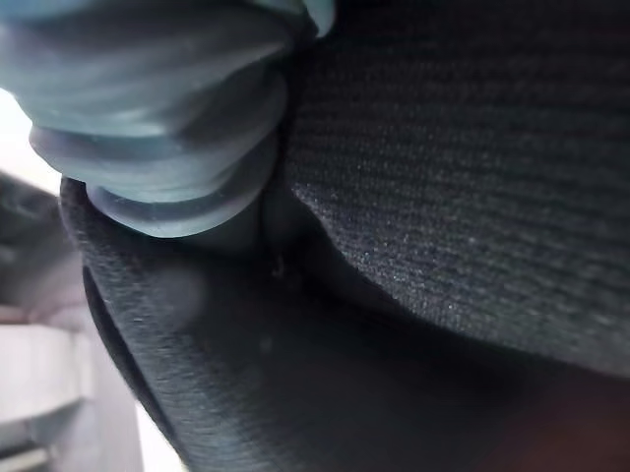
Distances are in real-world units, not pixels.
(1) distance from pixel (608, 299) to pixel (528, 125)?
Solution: 0.044 m
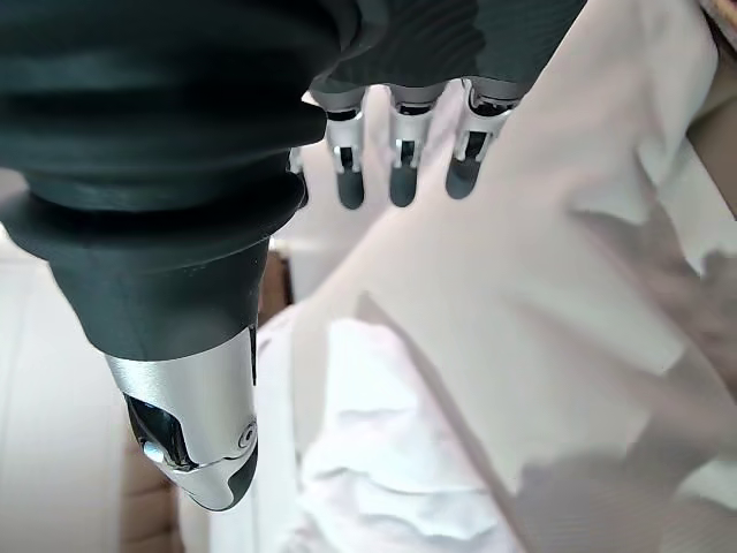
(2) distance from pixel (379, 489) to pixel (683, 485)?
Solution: 0.228 m
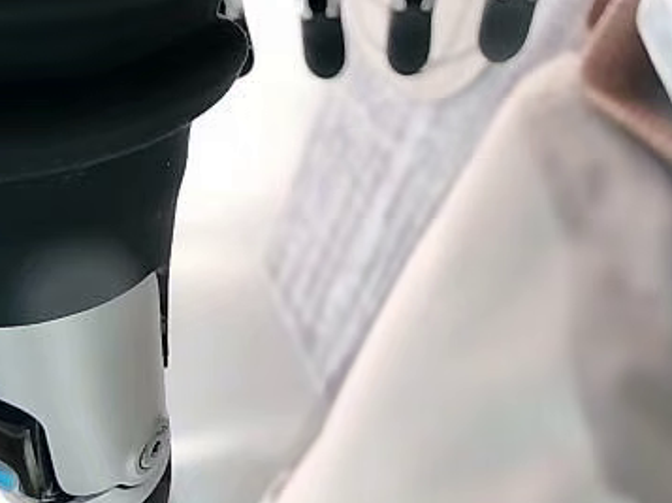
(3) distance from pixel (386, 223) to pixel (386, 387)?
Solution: 0.650 m
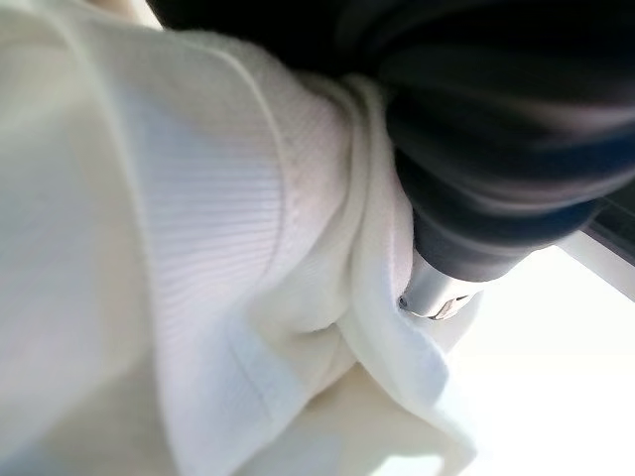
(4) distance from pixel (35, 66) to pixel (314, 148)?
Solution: 0.058 m
